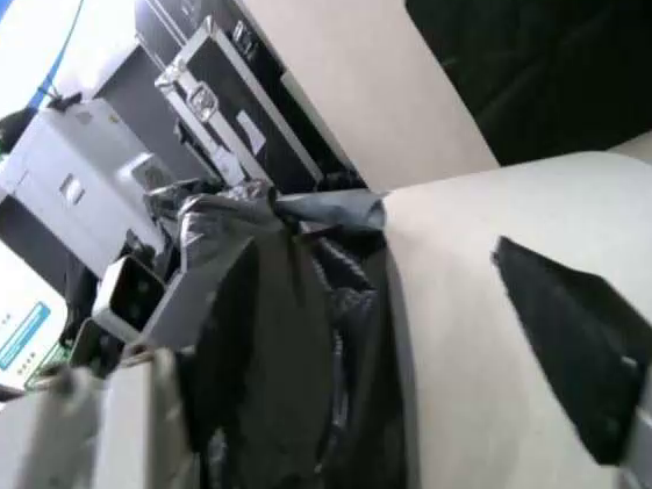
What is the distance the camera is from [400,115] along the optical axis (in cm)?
66.8

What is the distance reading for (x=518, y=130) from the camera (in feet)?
1.42

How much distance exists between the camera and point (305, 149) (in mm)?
1346

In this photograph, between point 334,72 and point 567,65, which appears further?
point 334,72

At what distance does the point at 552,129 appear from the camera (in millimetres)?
421

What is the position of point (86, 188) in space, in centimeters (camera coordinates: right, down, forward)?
(-99.0, -17.2, 158.1)

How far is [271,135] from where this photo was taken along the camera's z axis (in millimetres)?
1287

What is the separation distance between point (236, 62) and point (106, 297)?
1.07m

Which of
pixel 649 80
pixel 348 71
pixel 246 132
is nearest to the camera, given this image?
pixel 649 80

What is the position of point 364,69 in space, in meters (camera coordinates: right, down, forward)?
(0.066, -0.229, 0.662)

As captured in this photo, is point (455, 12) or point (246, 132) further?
point (246, 132)

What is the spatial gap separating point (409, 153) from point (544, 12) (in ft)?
1.17

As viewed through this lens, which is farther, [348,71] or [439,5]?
[348,71]

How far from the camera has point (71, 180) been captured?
1576 millimetres

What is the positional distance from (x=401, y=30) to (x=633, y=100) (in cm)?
29.2

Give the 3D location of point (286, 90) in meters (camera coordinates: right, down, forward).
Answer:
(-0.139, -0.404, 1.329)

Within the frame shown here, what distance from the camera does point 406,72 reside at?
592 millimetres

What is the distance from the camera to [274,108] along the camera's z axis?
1.28 m

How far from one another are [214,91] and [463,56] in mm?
995

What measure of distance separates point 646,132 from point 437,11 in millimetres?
244

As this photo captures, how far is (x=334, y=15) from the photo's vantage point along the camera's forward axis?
632 mm

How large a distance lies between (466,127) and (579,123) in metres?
0.17

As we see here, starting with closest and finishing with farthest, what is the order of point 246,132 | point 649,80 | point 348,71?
point 649,80 → point 348,71 → point 246,132
